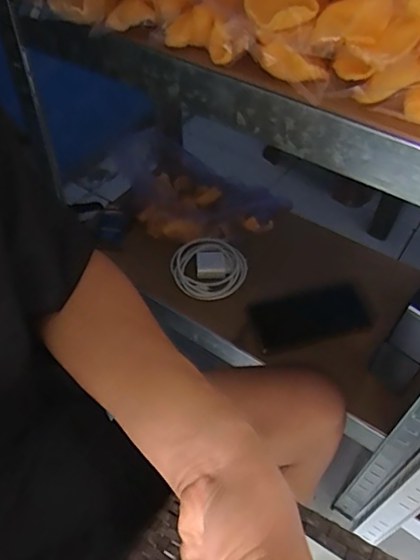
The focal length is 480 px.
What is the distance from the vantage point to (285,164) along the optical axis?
4.509ft

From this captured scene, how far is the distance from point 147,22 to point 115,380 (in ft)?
1.012

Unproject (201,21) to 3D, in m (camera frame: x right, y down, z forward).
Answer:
(-0.007, -0.210, 0.388)

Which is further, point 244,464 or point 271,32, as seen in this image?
point 271,32

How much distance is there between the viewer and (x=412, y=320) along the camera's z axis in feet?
1.766

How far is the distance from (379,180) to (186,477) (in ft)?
0.867

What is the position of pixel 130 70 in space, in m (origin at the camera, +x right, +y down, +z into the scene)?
(-0.076, -0.200, 0.458)

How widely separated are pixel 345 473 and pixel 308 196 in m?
0.769

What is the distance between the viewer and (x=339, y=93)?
1.185ft

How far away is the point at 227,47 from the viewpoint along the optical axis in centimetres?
37.9

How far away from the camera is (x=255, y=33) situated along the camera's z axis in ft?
1.188

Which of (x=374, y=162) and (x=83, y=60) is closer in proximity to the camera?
(x=374, y=162)

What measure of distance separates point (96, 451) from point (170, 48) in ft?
1.236

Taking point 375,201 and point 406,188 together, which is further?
point 375,201

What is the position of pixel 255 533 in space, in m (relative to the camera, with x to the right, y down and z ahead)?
(0.020, 0.112, 0.216)

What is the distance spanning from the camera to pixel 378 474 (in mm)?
656

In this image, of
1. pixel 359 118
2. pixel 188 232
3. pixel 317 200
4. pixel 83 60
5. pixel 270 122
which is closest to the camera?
pixel 359 118

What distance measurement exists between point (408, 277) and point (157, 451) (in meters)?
0.534

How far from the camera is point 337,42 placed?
347mm

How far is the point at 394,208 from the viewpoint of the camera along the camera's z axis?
3.805 ft

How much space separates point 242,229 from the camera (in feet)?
2.606

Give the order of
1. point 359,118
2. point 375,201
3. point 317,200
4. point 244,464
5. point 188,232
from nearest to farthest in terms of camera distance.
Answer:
1. point 244,464
2. point 359,118
3. point 188,232
4. point 375,201
5. point 317,200

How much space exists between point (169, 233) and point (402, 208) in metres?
0.647
